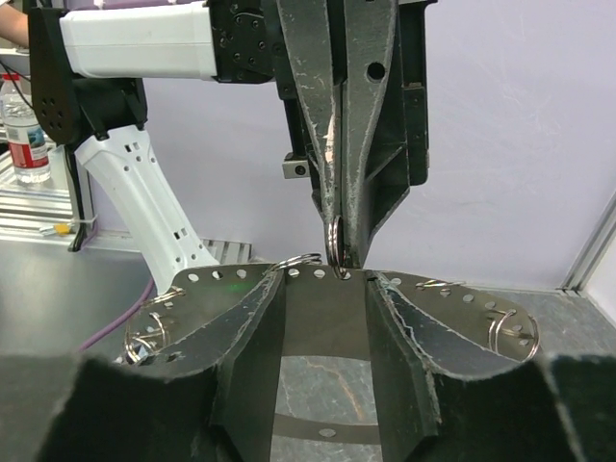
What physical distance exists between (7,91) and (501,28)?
2.946 feet

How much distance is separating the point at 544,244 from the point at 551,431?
956 millimetres

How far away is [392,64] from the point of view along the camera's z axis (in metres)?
0.182

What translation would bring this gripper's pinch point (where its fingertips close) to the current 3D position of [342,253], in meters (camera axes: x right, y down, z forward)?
(0.007, -0.009, 0.007)

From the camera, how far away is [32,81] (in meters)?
0.416

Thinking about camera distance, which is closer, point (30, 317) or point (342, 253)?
point (342, 253)

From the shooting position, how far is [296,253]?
0.844 meters

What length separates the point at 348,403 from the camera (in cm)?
54.6

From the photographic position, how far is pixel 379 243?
2.769 feet

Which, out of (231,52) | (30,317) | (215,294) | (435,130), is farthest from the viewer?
(435,130)

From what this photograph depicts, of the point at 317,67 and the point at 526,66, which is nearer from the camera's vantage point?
the point at 317,67

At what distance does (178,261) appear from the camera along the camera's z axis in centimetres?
46.2

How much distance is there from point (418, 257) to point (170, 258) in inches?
21.85

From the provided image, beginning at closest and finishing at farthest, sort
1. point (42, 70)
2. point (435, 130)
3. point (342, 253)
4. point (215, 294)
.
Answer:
point (342, 253) → point (215, 294) → point (42, 70) → point (435, 130)

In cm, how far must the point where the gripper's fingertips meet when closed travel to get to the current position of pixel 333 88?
8.0

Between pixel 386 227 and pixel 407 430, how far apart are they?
77.0 cm

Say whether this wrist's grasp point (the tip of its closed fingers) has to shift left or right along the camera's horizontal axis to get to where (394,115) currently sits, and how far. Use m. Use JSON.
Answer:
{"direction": "right", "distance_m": 0.034}

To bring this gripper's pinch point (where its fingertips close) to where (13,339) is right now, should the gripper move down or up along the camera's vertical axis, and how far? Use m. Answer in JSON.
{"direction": "down", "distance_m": 0.125}

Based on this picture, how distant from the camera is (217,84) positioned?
668 mm

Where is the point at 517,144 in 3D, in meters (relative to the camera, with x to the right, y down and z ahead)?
(0.381, -0.157, 0.736)

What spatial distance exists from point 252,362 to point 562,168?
0.851 meters

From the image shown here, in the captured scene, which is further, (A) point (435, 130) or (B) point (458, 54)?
(A) point (435, 130)

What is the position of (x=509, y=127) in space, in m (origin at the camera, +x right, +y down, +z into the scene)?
(0.358, -0.184, 0.718)

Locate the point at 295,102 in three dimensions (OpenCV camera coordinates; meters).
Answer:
(-0.006, -0.066, 0.216)

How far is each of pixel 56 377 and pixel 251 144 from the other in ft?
2.333

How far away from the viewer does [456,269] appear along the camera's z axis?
2.888ft

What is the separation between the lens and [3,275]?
661 mm
